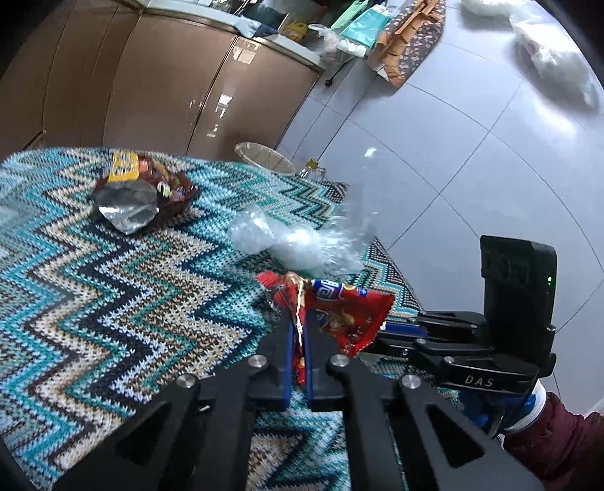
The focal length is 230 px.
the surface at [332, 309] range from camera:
133 mm
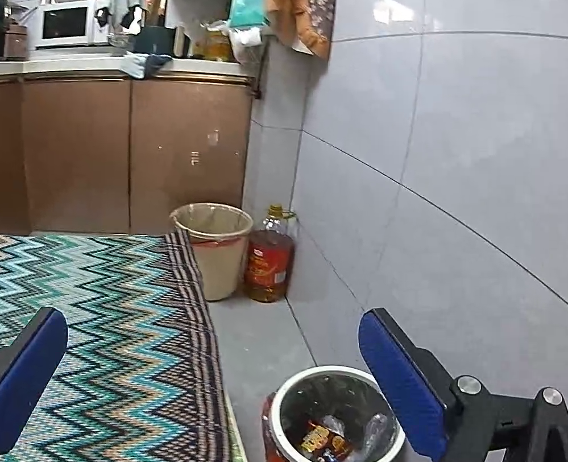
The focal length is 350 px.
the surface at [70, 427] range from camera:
237 mm
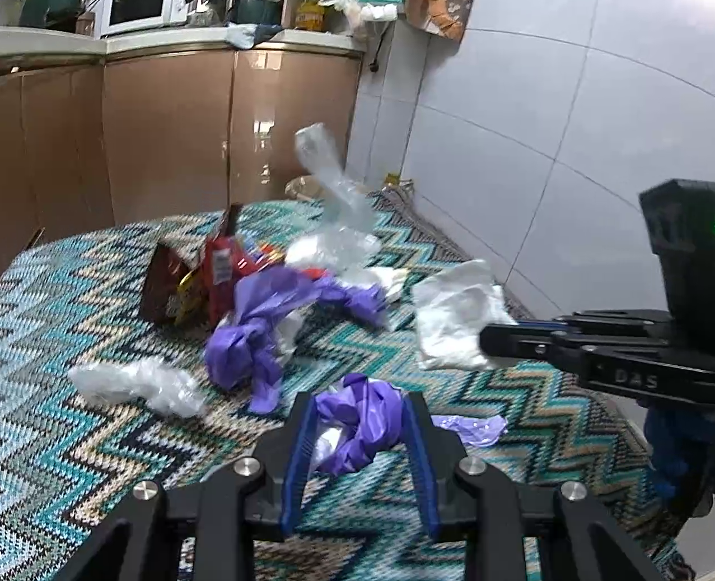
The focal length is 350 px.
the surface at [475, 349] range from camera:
191 mm
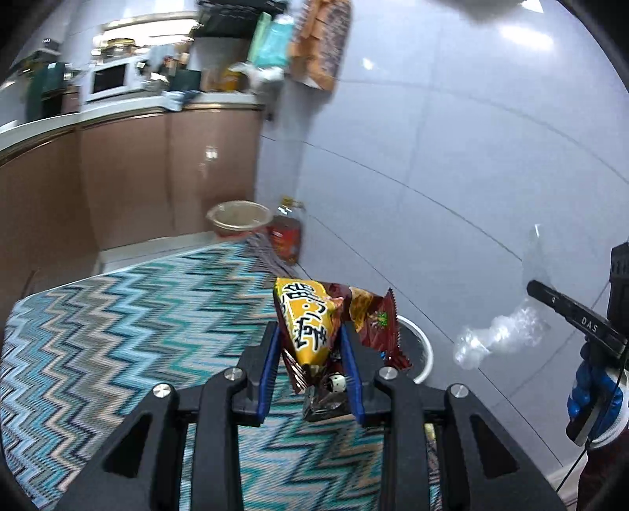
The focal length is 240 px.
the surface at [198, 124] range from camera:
867 mm
